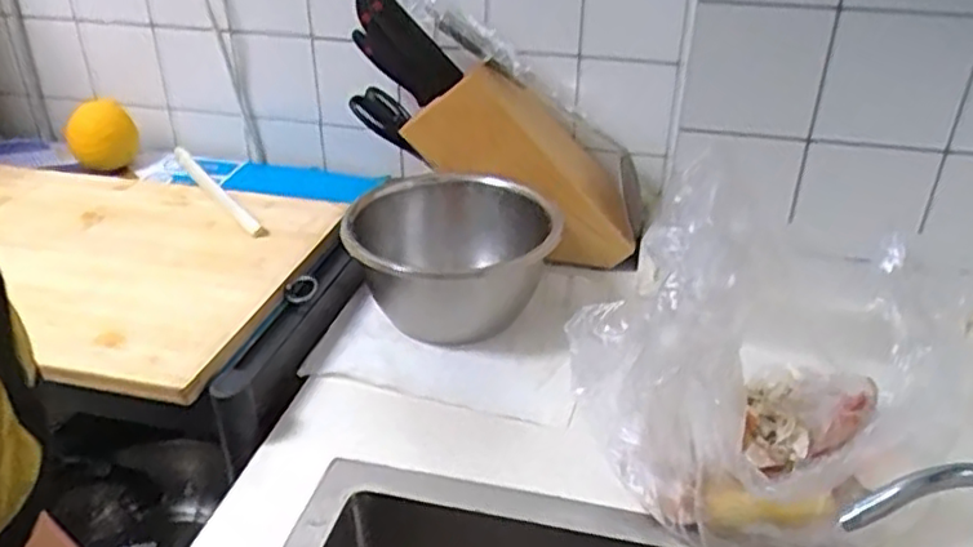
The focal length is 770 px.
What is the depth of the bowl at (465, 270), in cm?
73.4
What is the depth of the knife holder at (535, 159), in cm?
78.0
